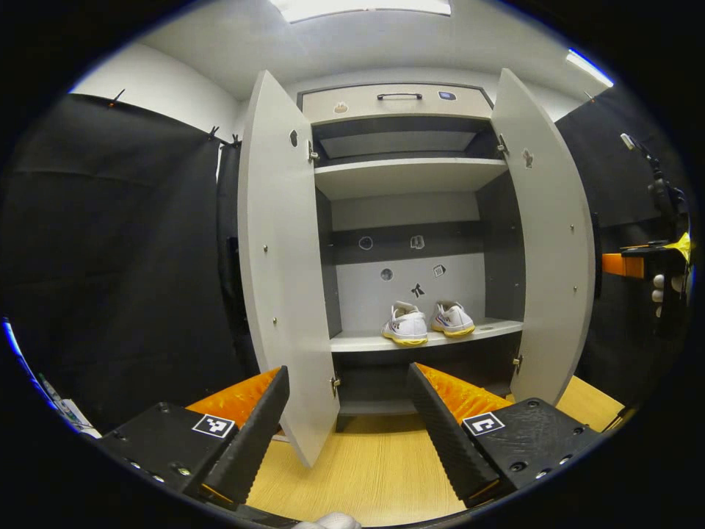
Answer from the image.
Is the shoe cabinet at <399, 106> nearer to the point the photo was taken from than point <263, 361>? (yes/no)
no

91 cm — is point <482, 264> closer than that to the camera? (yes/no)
yes

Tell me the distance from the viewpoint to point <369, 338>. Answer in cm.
56.4 cm

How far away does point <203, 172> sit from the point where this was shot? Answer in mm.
852 mm

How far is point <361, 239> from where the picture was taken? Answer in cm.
71.1 cm

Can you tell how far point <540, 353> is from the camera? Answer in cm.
32.3 cm

